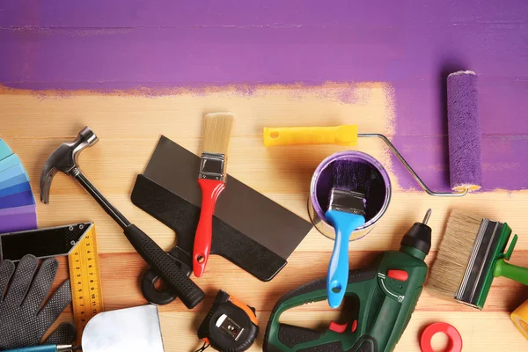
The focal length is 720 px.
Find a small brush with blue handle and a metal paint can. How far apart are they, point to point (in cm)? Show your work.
Small brush with blue handle: pixel (344, 220), depth ≈ 85.5 cm
Metal paint can: pixel (326, 187), depth ≈ 89.3 cm
Offset across the image ≈ 4.3 cm
Depth offset = 89.3 − 85.5 = 3.8 cm
Straight-line distance = √(offset across the image² + depth offset²) = √(4.3² + 3.8²) = 5.7 cm
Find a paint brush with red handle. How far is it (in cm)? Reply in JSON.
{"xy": [210, 183], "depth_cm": 94.9}
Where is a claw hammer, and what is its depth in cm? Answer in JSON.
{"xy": [130, 231], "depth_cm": 94.2}
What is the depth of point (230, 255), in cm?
96.1
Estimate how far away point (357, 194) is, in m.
0.860
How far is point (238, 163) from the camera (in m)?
0.984
